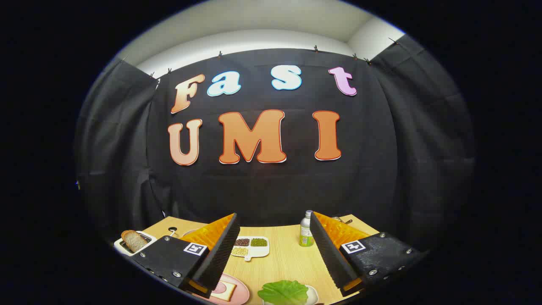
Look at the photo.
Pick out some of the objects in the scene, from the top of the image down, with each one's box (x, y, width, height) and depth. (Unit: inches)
- blue letter: [271, 65, 30, 25]; 26.4 in
- purple letter: [328, 67, 29, 29]; 25.8 in
- blue letter: [207, 71, 34, 26]; 27.1 in
- orange letter: [171, 74, 34, 40]; 27.7 in
- orange letter: [218, 110, 68, 54]; 27.2 in
- orange letter: [312, 111, 29, 50]; 27.1 in
- orange letter: [168, 119, 34, 47]; 27.9 in
- green bottle: [299, 210, 15, 37]; 16.2 in
- white divided plate: [231, 236, 39, 25]; 15.4 in

